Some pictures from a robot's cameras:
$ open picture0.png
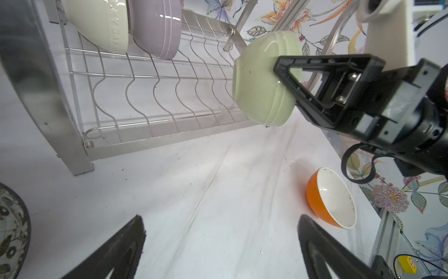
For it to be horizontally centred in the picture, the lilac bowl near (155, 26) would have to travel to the right.
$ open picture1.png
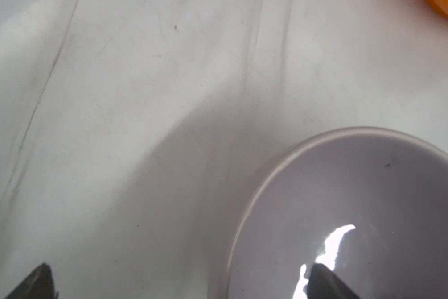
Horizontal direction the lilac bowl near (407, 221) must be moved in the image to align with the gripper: left.
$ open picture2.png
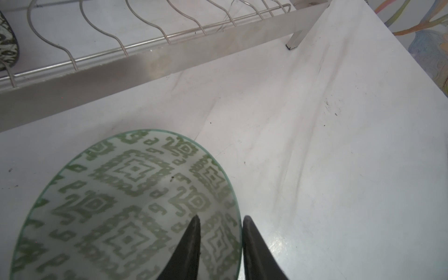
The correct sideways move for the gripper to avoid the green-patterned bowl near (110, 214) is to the right.
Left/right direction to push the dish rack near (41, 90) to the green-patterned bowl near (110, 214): right.
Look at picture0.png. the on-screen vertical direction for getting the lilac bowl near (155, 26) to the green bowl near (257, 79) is down
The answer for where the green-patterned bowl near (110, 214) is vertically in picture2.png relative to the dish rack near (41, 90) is down.
